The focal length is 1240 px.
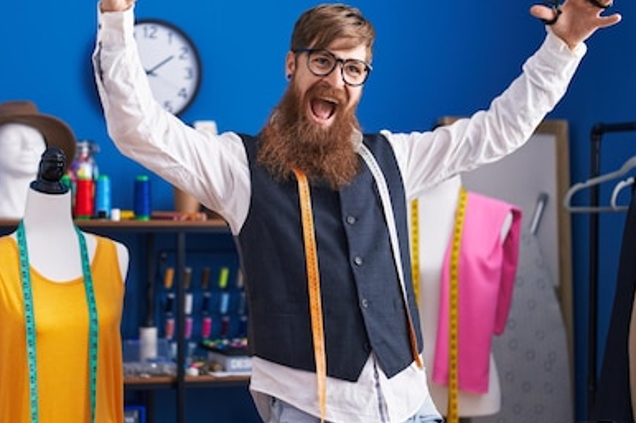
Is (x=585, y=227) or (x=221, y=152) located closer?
(x=221, y=152)

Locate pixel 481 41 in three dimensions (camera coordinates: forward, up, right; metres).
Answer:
(5.00, 0.67, 0.65)

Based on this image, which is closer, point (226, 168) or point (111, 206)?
point (226, 168)

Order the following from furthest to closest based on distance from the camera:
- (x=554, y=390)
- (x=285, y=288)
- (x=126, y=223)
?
(x=554, y=390) → (x=126, y=223) → (x=285, y=288)

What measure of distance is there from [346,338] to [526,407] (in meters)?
2.07

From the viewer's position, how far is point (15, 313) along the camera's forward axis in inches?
138

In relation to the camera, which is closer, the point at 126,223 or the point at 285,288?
the point at 285,288

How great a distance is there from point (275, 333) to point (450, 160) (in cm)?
66

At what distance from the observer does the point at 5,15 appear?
171 inches

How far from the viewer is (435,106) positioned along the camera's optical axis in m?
4.92

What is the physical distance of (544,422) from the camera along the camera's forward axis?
4.71 metres

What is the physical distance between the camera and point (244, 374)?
13.8 ft

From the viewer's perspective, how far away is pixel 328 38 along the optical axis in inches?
114

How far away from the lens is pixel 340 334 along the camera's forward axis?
2802 millimetres

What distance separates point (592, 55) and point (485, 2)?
471mm

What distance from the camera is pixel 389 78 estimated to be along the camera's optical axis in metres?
4.87

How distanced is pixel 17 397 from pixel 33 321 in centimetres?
22

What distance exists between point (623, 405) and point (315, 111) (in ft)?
5.03

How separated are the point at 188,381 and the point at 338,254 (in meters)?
1.43

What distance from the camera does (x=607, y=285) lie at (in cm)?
486

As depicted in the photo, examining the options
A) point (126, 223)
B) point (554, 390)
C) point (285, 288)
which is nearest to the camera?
point (285, 288)

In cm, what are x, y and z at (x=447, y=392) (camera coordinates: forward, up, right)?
(432, -63, 45)

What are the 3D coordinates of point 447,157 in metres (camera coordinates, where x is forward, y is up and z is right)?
(3.13, 0.14, 0.32)
